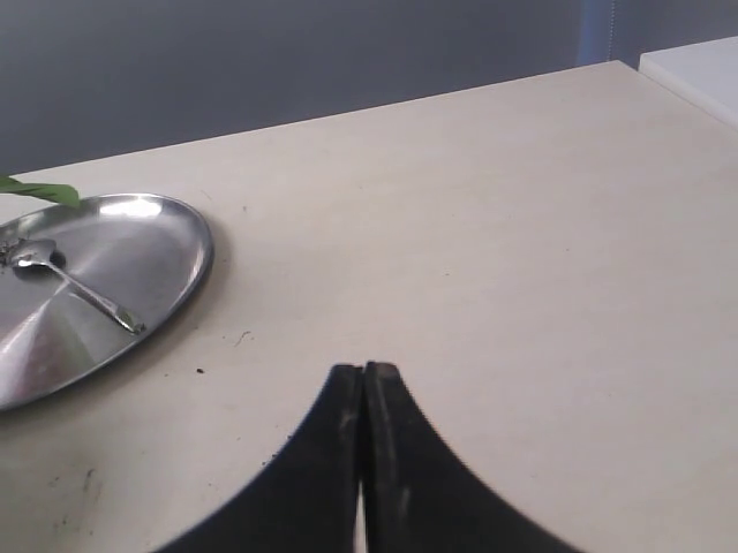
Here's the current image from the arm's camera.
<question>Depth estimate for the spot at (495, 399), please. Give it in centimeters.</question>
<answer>~31.5 cm.</answer>
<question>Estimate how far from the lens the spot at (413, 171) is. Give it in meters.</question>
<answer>~0.537 m.</answer>
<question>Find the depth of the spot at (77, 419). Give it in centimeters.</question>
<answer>~34.6 cm.</answer>
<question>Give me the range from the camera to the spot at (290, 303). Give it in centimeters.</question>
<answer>~40.6 cm.</answer>
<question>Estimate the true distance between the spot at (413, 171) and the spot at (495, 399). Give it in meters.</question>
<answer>~0.274 m.</answer>
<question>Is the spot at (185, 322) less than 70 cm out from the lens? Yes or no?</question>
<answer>Yes.</answer>
